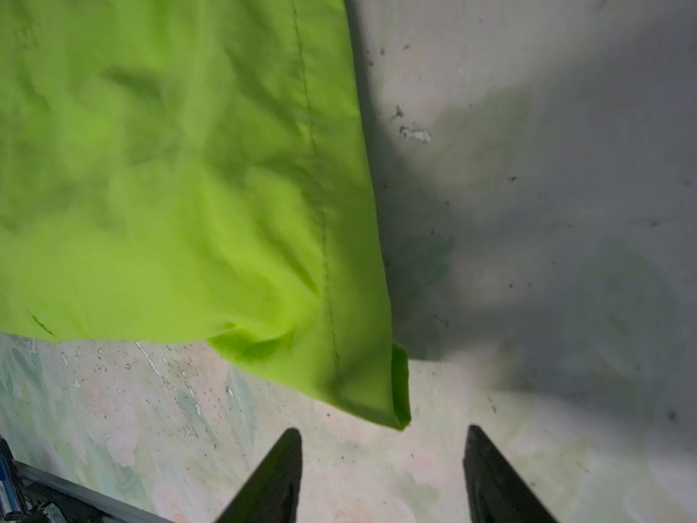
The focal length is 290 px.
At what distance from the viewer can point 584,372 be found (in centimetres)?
8.9

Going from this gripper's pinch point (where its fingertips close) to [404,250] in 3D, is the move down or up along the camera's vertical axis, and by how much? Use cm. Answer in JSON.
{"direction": "up", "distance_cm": 5.8}

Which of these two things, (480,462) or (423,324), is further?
(423,324)

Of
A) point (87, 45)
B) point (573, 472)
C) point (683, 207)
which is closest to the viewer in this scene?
point (683, 207)

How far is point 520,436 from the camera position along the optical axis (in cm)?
10.3

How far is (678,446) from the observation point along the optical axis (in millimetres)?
79

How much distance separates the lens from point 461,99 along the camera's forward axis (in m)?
0.094

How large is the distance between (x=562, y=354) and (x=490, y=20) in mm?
101

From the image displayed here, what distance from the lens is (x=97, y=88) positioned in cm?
16.6

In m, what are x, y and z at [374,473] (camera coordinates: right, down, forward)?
(0.014, 0.099, 0.142)

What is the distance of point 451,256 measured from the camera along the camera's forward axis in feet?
0.344

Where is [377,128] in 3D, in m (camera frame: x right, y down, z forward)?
(0.012, -0.046, 0.110)

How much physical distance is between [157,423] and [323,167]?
24.7 cm

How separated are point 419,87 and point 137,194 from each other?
127 mm

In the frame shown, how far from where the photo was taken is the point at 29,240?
18.6 cm

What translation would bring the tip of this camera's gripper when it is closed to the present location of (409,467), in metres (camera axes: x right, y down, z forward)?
(0.020, 0.036, 0.040)

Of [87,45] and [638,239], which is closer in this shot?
[638,239]

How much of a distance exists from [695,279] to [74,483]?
1.876 ft

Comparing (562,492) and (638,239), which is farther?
(562,492)

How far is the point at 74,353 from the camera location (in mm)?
291

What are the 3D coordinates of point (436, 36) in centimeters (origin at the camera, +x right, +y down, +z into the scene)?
(2.9, -6.8, 9.5)

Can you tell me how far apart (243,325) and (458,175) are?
0.326ft

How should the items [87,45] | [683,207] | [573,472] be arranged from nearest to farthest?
[683,207]
[573,472]
[87,45]

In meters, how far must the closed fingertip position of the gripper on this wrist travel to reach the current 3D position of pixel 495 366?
0.051

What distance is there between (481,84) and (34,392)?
524mm

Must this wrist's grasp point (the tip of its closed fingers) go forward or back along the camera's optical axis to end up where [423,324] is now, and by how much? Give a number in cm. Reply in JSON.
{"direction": "forward", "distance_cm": 2.3}

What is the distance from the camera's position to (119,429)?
11.04 inches
